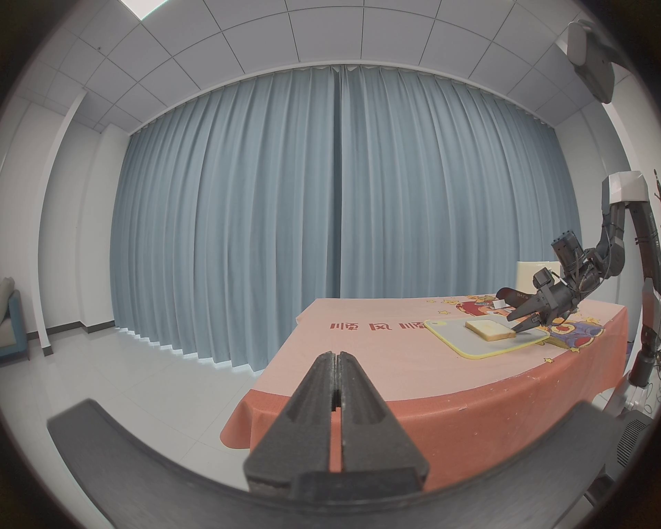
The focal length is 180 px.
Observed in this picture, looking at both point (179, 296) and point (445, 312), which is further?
point (179, 296)

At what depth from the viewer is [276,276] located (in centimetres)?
121.3

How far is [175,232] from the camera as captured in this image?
1237 millimetres

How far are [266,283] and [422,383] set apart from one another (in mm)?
1180

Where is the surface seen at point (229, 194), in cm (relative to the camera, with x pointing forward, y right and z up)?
(121.1, -78.3, 53.4)

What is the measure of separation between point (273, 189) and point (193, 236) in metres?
0.77

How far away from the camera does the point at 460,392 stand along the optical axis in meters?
0.16

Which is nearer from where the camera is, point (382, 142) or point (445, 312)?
point (445, 312)

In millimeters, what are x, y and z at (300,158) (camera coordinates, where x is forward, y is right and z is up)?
(1193, -229, 772)

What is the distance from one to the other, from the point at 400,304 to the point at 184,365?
1.75 m

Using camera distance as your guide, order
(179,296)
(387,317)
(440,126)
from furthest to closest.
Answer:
(179,296) → (440,126) → (387,317)

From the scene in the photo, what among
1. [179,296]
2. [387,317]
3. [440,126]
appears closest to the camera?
[387,317]

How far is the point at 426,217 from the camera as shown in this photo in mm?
1147

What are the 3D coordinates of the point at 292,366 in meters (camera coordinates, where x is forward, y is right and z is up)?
(0.253, -0.061, -0.162)

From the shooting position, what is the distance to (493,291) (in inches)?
44.55

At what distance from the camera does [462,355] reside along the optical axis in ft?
0.79

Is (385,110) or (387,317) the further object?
(385,110)

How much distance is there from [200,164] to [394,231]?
67.61 inches

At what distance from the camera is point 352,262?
1.17 metres

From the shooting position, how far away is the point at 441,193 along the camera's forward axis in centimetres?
113.0

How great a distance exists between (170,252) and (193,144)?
1.06 meters

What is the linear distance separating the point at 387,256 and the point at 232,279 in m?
1.14

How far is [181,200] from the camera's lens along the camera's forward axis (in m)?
1.25
